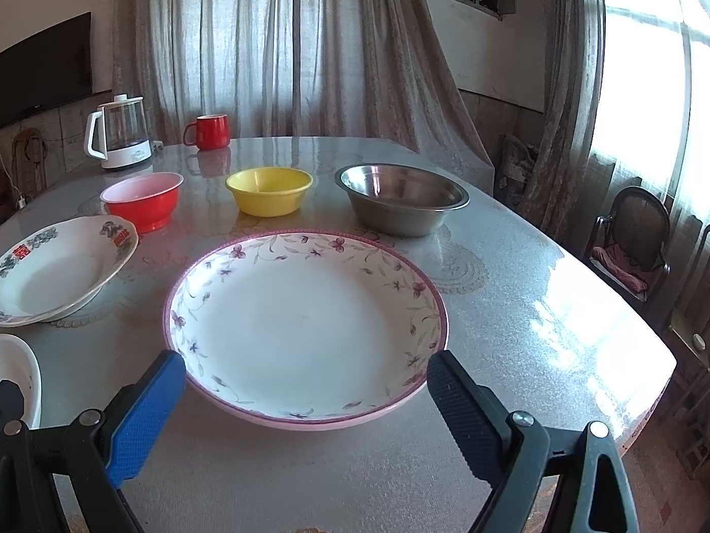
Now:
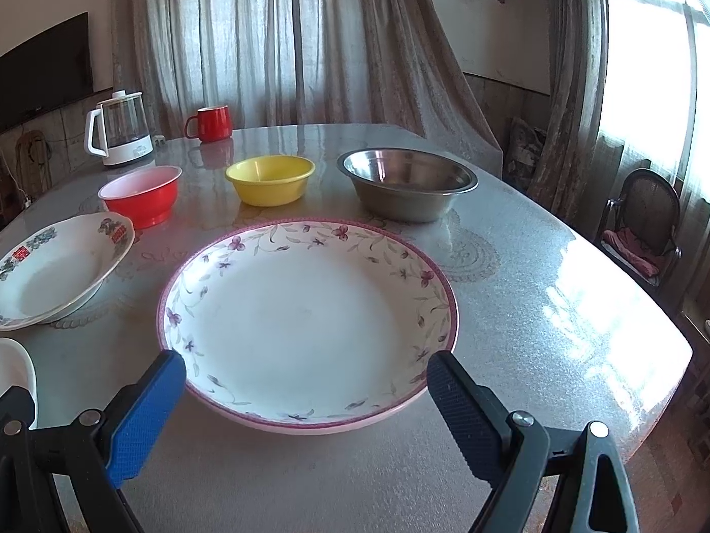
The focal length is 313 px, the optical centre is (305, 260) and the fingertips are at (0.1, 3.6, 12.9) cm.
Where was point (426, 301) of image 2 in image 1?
[418, 311]
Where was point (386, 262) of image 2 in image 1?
[380, 273]
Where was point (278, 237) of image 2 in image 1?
[277, 247]
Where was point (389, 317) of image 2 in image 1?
[382, 325]
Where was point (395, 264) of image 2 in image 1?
[389, 276]
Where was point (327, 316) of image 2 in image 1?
[324, 323]
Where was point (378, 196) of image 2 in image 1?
[373, 210]
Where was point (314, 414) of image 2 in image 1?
[314, 413]
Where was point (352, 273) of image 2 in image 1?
[348, 283]
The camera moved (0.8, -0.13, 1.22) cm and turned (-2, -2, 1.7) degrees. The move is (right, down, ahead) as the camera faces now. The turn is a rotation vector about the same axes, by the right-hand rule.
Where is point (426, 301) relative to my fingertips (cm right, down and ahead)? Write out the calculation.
Same point in image 1: (418, 311)
Lens distortion: small
With the camera's turn undone = (418, 311) rotated by (2, 2, -1.7) degrees = (431, 297)
Parallax in x = 431 - 426 = 5 px, too small to triangulate
Depth by eye: about 21.5 cm
Right of the camera: about 8.8 cm
Down from the camera: about 3.0 cm
Offset = (right, down, depth) - fingertips = (8.8, 3.0, 21.5) - (0.1, 3.6, 12.9) = (8.7, -0.6, 8.6) cm
Between the fingers? no
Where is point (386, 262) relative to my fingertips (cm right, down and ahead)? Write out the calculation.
Same point in image 1: (380, 273)
Lens distortion: small
With the camera's turn undone = (380, 273) rotated by (2, 2, -1.7) degrees = (392, 260)
Parallax in x = 392 - 386 = 6 px, too small to triangulate
Depth by eye: about 25.8 cm
Right of the camera = (x - centre x) * depth / focal length = (386 - 305) * 25.8 / 313 = 6.7 cm
Down from the camera = (y - centre y) * depth / focal length = (262 - 260) * 25.8 / 313 = 0.2 cm
Offset = (right, down, depth) - fingertips = (6.7, 0.2, 25.8) - (0.1, 3.6, 12.9) = (6.6, -3.4, 12.9) cm
Between the fingers? no
